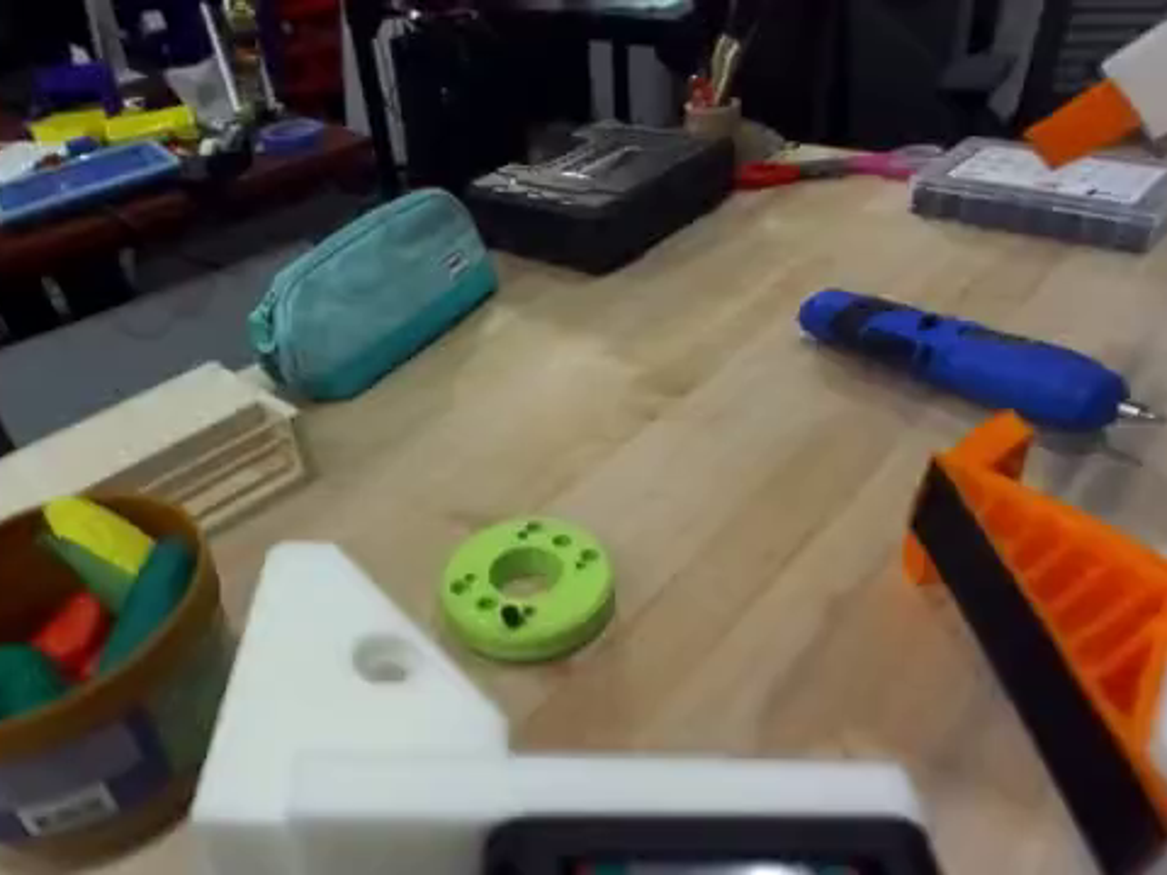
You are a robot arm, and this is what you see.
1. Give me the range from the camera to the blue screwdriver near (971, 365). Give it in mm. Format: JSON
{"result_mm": 538}
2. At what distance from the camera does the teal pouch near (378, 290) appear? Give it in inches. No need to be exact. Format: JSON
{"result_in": 26}
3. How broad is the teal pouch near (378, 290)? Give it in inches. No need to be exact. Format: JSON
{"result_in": 4}
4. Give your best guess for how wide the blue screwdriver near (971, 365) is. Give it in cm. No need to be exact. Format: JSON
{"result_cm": 5}
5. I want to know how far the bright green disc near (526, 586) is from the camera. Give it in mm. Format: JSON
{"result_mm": 464}
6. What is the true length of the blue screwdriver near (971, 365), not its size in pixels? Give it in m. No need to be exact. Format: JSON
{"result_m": 0.20}
